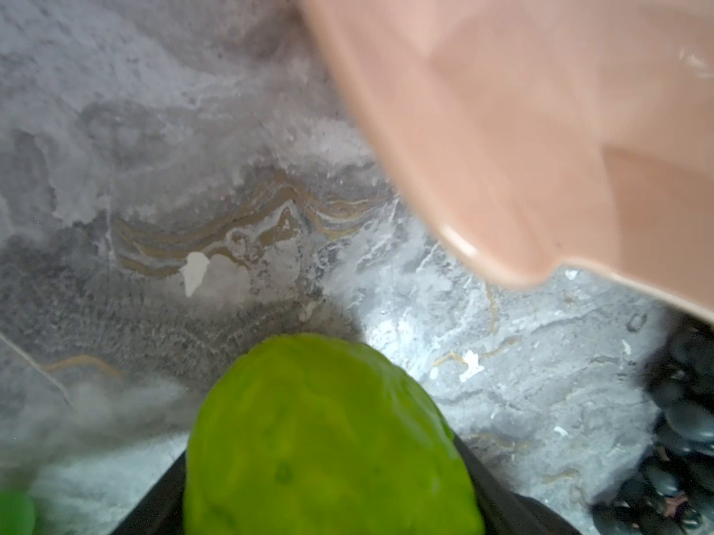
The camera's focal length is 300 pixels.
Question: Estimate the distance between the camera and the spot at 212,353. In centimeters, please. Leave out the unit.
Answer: 9.3

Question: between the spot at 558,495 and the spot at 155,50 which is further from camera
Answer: spot at 558,495

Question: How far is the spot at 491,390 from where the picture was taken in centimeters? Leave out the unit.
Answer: 14.7

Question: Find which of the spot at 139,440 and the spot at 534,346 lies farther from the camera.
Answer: spot at 534,346

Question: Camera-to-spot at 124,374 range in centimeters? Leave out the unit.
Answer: 8.4

